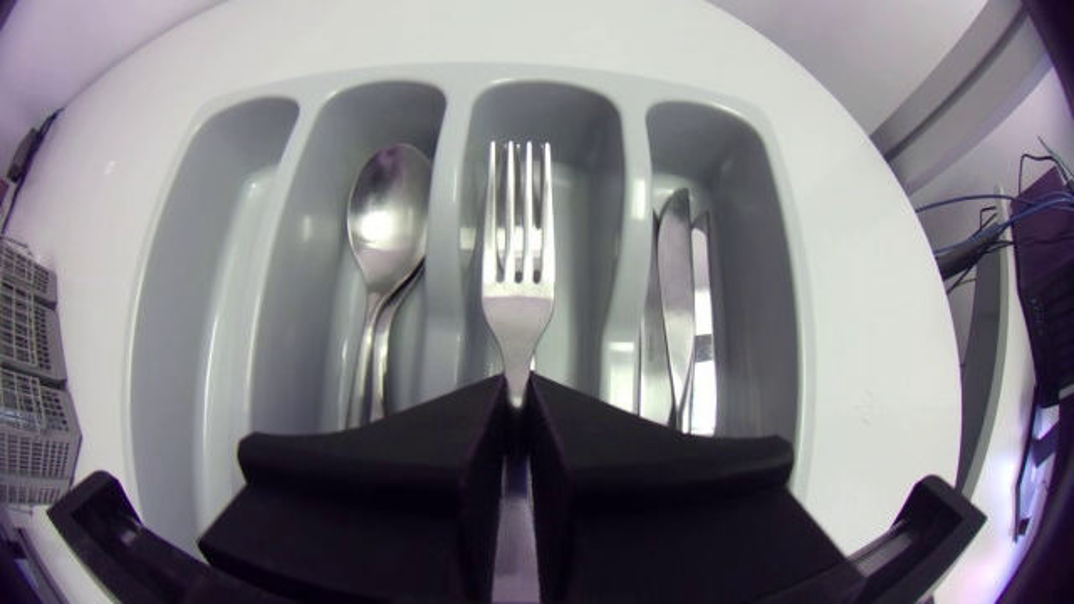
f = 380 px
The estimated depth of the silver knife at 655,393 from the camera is 0.15 m.
